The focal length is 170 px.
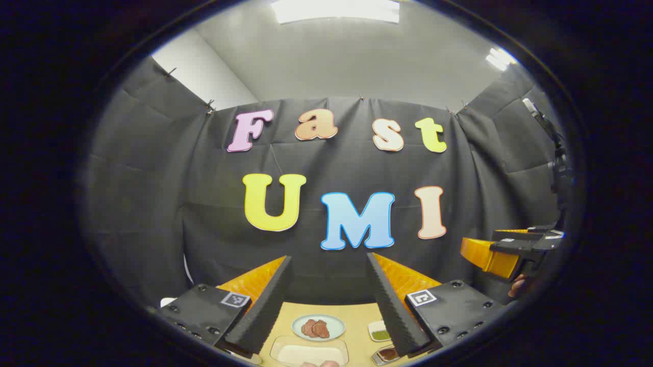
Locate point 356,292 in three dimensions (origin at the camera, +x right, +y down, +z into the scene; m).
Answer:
(0.152, 0.635, 0.668)

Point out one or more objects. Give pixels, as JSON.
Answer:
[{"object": "pale rectangular tray", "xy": [309, 351]}, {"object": "pale wooden desk", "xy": [357, 311]}]

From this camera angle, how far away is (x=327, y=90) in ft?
7.003

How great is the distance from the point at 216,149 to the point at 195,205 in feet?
1.506

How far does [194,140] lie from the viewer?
0.907 meters

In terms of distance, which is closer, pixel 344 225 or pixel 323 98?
pixel 344 225

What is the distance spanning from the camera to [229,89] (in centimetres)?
160.9

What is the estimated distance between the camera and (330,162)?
0.852 m

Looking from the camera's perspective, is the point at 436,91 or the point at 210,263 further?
the point at 436,91

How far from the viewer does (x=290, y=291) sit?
0.684 m

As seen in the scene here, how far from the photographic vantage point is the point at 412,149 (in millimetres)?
818

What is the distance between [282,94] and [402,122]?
2.226m

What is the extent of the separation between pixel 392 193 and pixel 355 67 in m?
2.008

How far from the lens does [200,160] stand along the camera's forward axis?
35.11 inches

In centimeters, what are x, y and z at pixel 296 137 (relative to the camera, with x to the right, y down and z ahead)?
(-18.8, -32.6, 91.8)

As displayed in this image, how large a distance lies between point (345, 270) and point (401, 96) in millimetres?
2678

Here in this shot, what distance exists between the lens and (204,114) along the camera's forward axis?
973 mm
